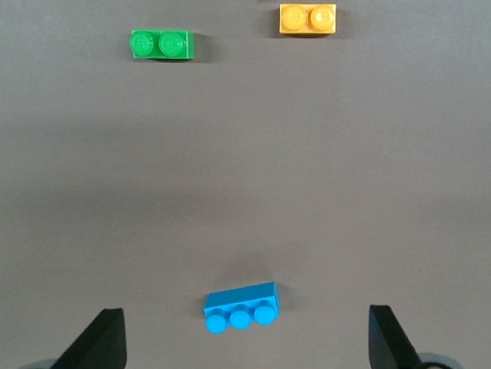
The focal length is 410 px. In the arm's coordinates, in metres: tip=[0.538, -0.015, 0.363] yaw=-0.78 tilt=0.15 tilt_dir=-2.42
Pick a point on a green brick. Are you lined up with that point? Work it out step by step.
Green brick: pixel (149, 44)
Going straight down, the gripper lands at: (269, 138)
Offset right in the picture ≈ -0.128 m
Offset up in the picture ≈ 0.117 m
Picture right, in the arm's axes = (cos(yaw), sin(yaw)) = (cos(-0.78), sin(-0.78)) = (0.711, -0.703)
Picture up, in the arm's axes = (-sin(yaw), cos(yaw)) = (0.703, 0.711)
Move = offset right * picture right + offset up * picture up = -0.128 * (0.711, -0.703) + 0.117 * (0.703, 0.711) = (-0.009, 0.173) m
Goal = tip + move = (0.538, -0.015) + (-0.009, 0.173) = (0.529, 0.158) m
Distance to move = sqrt((-0.009)^2 + 0.173^2) = 0.173 m
Lined up (within 0.02 m)? 0.173 >= 0.02, so no
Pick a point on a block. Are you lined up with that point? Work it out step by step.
Block: pixel (236, 307)
Going straight down, the gripper lands at: (269, 138)
Offset right in the picture ≈ -0.046 m
Offset up in the picture ≈ -0.218 m
Picture right, in the arm's axes = (cos(yaw), sin(yaw)) = (cos(-0.78), sin(-0.78)) = (0.711, -0.703)
Picture up, in the arm's axes = (-sin(yaw), cos(yaw)) = (0.703, 0.711)
Move = offset right * picture right + offset up * picture up = -0.046 * (0.711, -0.703) + (-0.218) * (0.703, 0.711) = (-0.186, -0.123) m
Goal = tip + move = (0.538, -0.015) + (-0.186, -0.123) = (0.352, -0.138) m
Distance to move = sqrt((-0.186)^2 + (-0.123)^2) = 0.223 m
Lined up (within 0.02 m)? 0.223 >= 0.02, so no
